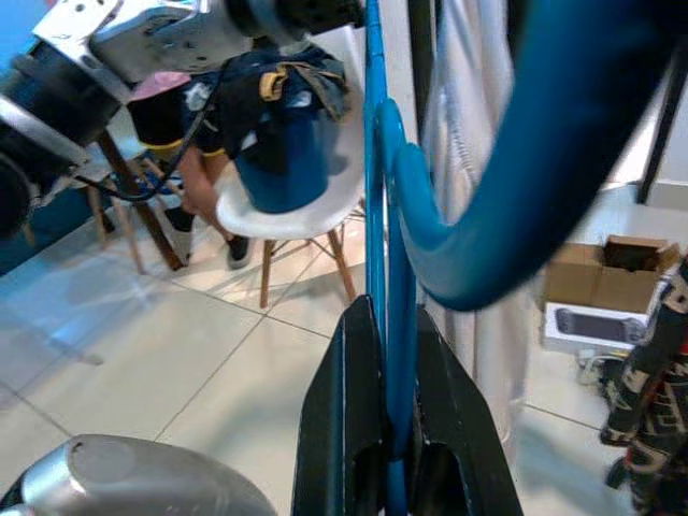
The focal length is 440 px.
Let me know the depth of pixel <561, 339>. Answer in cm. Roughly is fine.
~100 cm

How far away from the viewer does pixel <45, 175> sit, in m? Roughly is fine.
~0.27 m

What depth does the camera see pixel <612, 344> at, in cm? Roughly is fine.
~97 cm

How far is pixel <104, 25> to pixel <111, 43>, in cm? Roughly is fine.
~1 cm

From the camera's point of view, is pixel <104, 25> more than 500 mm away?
no

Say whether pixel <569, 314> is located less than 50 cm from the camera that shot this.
no

